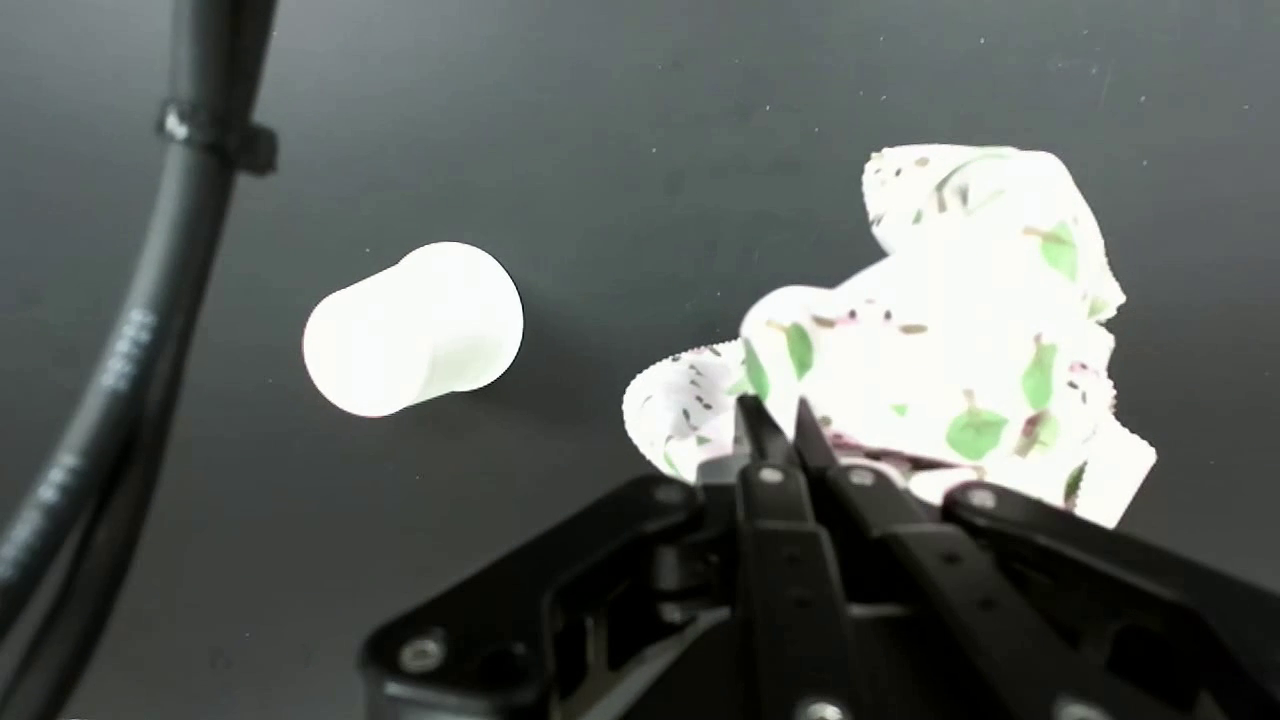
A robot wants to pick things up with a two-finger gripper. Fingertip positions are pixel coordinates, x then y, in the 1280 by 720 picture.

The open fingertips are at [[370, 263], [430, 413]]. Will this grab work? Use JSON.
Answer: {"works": true}

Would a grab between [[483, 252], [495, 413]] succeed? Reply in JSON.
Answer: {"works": false, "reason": "misses"}

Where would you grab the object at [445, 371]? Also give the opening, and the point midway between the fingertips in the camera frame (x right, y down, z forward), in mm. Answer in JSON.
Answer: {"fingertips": [[354, 263], [434, 416]], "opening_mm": 84, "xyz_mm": [-122, -11, 361]}

